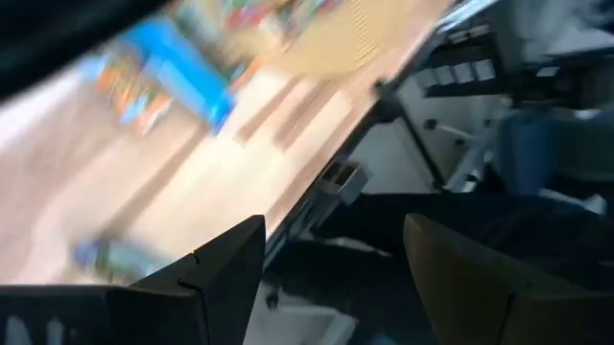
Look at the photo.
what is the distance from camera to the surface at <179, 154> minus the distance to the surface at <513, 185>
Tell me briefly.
Looks like -52.0 inches.
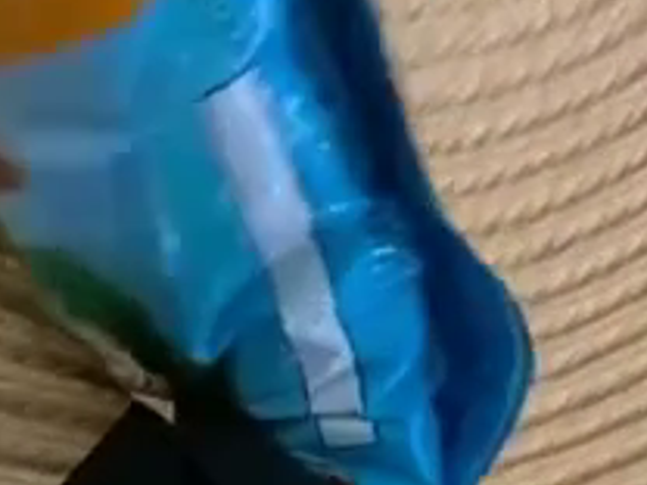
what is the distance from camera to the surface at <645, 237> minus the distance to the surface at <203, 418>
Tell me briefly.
Looks like 1.6 inches.
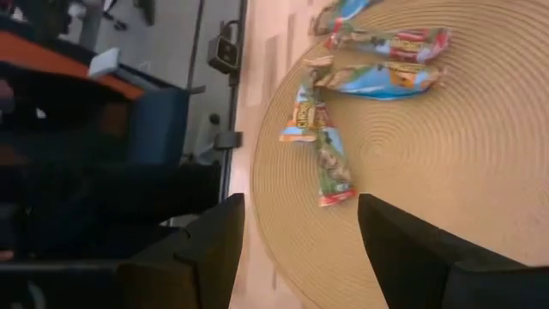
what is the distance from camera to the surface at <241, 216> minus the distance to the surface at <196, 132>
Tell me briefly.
Looks like -74.9 inches.
